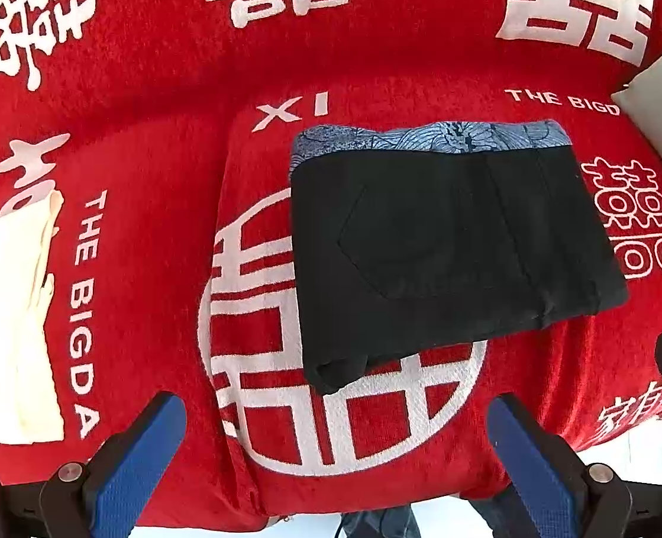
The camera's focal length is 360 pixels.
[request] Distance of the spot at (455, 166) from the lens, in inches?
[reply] 11.2 in
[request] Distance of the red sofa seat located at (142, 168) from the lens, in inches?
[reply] 16.0 in
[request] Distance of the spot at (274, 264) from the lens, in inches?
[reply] 13.5 in
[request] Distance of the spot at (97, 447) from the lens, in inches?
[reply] 11.0 in
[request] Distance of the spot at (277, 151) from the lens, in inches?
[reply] 15.8 in
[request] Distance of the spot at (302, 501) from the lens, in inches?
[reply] 11.6 in
